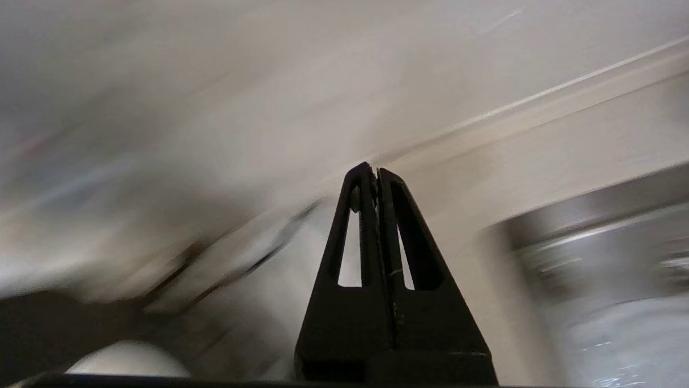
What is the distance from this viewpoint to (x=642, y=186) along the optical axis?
0.342 metres

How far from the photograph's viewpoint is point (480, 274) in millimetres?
372

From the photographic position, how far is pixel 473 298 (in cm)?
36.9

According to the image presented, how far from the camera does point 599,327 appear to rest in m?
0.345

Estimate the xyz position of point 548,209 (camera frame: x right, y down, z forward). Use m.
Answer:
(0.203, 0.016, 0.364)

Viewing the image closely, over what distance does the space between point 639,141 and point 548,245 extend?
13.1 cm

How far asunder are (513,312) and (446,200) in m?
0.129

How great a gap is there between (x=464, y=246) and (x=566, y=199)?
109 millimetres

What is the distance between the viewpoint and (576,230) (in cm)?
35.4

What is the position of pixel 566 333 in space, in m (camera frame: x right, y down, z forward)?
(0.208, 0.130, 0.340)

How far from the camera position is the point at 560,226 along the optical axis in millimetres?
358

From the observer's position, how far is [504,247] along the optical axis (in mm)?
370

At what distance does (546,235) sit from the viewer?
1.184 feet

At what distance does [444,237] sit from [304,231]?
0.159 meters

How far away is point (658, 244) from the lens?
341 millimetres

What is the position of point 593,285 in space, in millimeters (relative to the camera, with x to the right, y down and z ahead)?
(236, 87, 345)

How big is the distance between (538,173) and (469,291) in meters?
0.140

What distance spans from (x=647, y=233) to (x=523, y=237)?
0.352 feet
